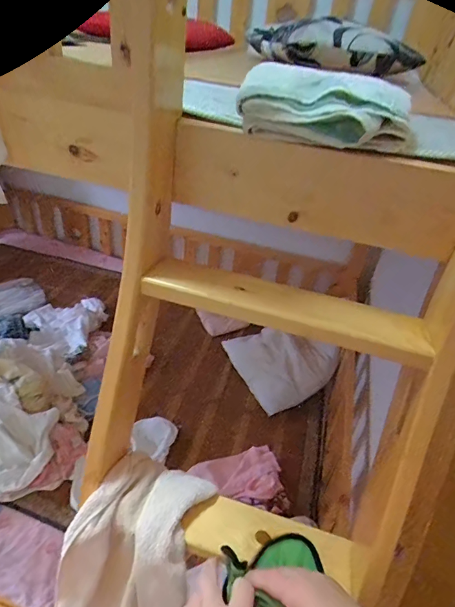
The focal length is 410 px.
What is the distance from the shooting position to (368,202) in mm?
481

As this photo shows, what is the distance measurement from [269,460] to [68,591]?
2.581ft

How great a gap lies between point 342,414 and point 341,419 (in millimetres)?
16

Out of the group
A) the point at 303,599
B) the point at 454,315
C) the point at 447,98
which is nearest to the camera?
the point at 303,599

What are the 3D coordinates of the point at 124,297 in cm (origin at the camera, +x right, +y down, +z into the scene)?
(-12.0, -0.6, 47.5)

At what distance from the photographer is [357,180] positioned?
45.8 cm

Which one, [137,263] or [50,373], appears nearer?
[137,263]

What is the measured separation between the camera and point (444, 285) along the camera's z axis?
0.48 m

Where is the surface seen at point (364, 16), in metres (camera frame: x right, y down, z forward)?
(0.379, -0.796, 1.128)

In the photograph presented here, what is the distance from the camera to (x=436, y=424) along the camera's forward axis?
1.393ft

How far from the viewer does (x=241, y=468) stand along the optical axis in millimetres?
1243

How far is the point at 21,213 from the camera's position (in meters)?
1.98

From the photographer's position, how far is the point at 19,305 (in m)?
1.71

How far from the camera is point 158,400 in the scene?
61.05 inches

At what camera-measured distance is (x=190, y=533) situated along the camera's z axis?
510mm

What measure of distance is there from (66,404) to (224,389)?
1.868 ft

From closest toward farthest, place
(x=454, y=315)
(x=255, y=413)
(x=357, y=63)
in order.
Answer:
(x=454, y=315) → (x=357, y=63) → (x=255, y=413)

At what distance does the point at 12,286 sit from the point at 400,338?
167.7 centimetres

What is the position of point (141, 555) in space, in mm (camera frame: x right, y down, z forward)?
(-105, 308, 497)

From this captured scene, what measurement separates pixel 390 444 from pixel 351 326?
6.65 inches

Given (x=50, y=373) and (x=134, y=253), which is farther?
(x=50, y=373)

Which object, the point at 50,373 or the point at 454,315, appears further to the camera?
the point at 50,373

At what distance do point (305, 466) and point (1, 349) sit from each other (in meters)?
1.03
